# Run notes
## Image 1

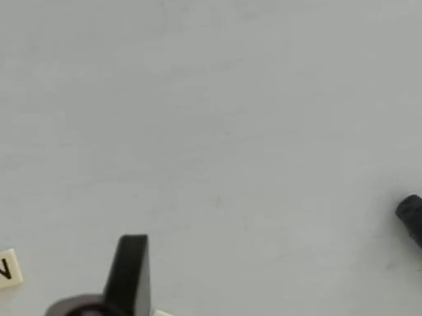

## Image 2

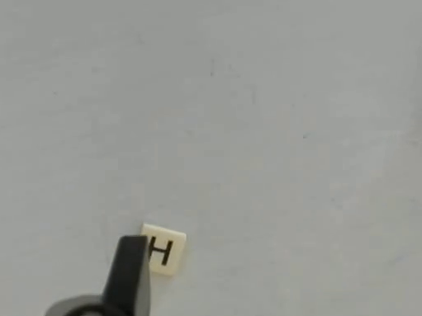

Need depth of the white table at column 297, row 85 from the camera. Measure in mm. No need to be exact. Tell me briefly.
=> Approximately 244 mm.
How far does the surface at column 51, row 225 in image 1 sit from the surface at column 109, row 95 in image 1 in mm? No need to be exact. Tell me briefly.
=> Around 74 mm, point to point.
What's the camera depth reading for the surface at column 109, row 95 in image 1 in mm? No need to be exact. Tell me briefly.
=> About 314 mm.
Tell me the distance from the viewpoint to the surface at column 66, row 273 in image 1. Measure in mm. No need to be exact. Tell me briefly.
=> Estimated at 319 mm.
